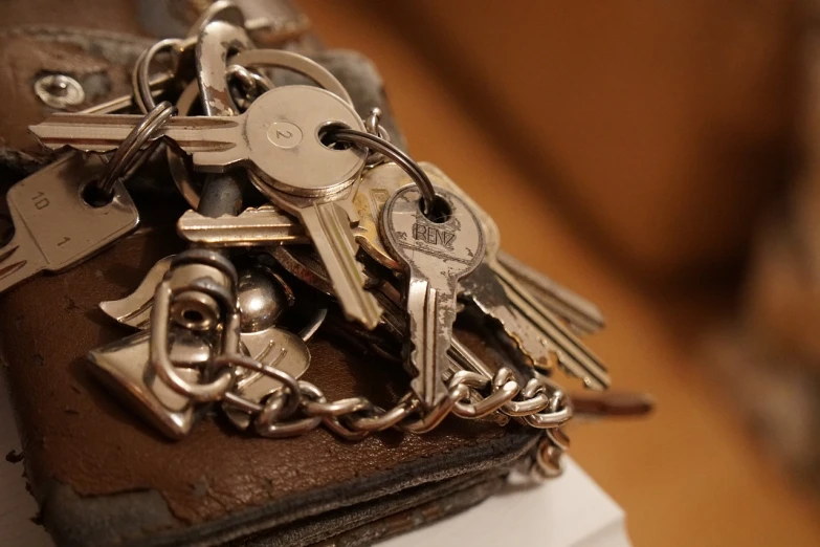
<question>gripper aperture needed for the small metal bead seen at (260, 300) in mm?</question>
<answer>To grasp the small metal bead seen at (260, 300), the gripper must open about 10 mm.</answer>
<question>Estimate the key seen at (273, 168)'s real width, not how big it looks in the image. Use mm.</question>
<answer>The key seen at (273, 168) is roughly 19 mm across.</answer>
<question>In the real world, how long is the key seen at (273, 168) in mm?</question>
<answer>The estimated length of the key seen at (273, 168) is 53 mm.</answer>
